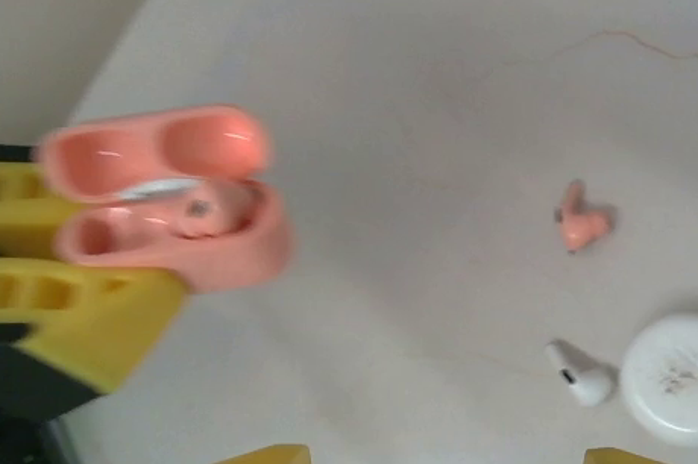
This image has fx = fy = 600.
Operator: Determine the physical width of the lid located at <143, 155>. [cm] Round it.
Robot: about 2 cm
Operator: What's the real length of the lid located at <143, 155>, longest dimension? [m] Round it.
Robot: about 0.06 m
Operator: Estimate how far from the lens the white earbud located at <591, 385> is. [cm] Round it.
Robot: about 24 cm
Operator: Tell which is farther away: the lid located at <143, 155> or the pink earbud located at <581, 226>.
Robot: the pink earbud
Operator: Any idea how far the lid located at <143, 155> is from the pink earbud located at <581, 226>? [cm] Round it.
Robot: about 17 cm
